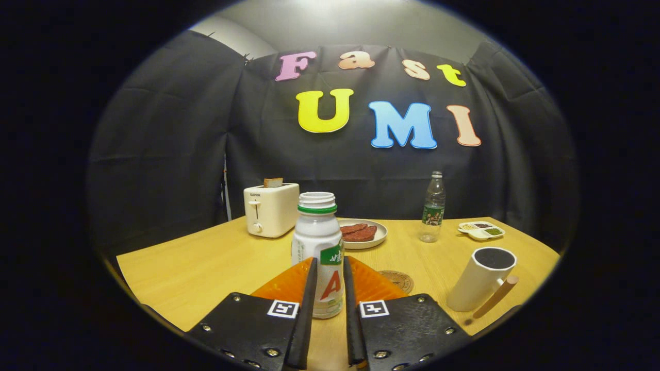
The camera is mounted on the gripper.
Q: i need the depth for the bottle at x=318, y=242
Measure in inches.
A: 5.5
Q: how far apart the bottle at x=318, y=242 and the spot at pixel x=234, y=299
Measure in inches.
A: 3.5
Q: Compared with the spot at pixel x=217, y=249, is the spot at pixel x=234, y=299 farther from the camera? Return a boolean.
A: False
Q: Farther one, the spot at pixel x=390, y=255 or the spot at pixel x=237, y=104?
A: spot at pixel x=237, y=104
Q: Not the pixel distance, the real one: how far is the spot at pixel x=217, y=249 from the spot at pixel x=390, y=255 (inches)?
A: 16.0
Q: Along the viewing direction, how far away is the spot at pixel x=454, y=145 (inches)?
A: 27.8
